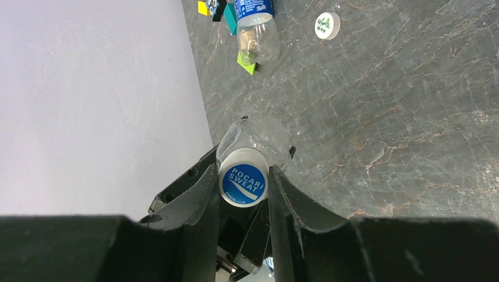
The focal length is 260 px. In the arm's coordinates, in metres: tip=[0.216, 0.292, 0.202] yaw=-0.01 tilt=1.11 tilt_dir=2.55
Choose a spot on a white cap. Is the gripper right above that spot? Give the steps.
White cap: at (243, 183)
Spot straight below the gripper: (245, 170)
Gap right in the image ≈ 0.006 m
Gap up in the image ≈ -0.004 m
Image right, in the arm's axes = (cos(yaw), sin(yaw)) = (cos(-0.01), sin(-0.01)) = (1.000, -0.010)
Image up, in the arm's axes = (-sin(yaw), cos(yaw)) = (0.010, 1.000)
Move = gap right × image right + gap up × image up = 0.006 × (1.000, -0.010) + (-0.004) × (0.010, 1.000) = (0.006, -0.004) m
New position = tip + move = (0.216, 0.292) + (0.006, -0.004) = (0.222, 0.288) m
Length of the move = √(0.006² + (-0.004)²) = 0.007 m
Lined up (within 0.02 m)? 0.007 < 0.02, so yes
